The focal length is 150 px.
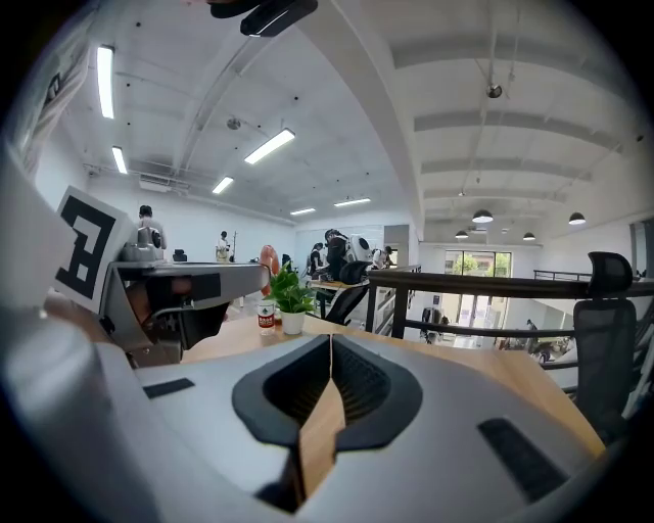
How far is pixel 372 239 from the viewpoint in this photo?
5.28 metres

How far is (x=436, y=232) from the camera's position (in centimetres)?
566.6

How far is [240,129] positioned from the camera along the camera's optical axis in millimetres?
2317

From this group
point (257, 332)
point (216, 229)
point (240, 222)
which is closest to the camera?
point (257, 332)

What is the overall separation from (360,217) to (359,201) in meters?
1.02

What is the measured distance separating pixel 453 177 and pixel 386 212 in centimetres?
236.6

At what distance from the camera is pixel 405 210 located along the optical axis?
4.76m

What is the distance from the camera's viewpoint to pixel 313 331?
615 mm

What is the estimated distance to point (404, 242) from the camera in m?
4.86

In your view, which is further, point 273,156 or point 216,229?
point 216,229

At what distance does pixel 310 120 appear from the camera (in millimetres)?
2299

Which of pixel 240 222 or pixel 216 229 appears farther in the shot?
pixel 240 222

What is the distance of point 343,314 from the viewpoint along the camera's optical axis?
1.12 m

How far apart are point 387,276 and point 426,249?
21.576ft

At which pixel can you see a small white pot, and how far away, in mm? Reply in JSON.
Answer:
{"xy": [293, 323], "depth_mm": 565}

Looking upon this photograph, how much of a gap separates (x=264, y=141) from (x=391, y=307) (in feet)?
13.07

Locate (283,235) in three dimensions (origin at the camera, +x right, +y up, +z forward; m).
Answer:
(-2.070, 1.048, 6.501)

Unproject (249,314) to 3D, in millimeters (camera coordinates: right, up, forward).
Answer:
(-1457, -981, 2495)

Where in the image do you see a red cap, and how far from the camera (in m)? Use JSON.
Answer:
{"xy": [265, 314], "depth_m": 0.528}
